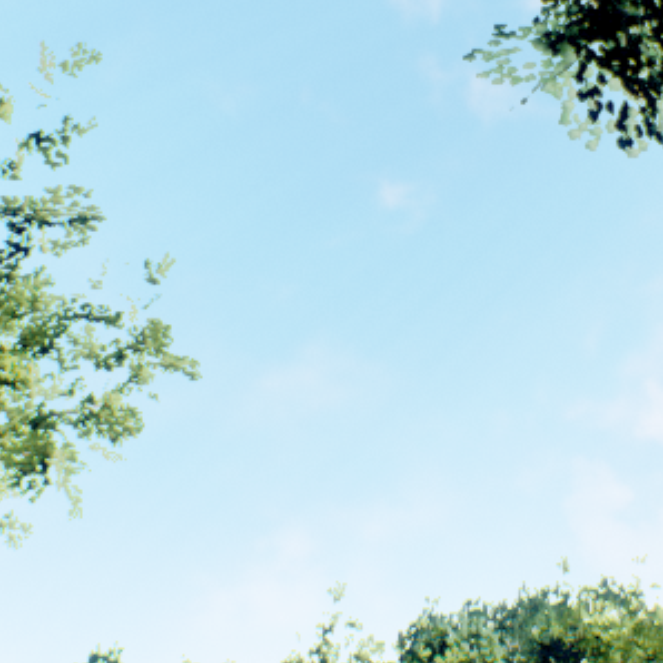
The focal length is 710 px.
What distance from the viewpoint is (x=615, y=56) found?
46.1 ft

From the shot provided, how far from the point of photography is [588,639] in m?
75.1

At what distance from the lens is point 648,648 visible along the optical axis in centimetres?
7184

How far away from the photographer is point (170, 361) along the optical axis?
21528mm

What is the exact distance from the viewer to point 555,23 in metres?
14.8

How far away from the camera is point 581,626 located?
74434mm

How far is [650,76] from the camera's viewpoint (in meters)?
14.4

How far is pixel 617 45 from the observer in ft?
46.5
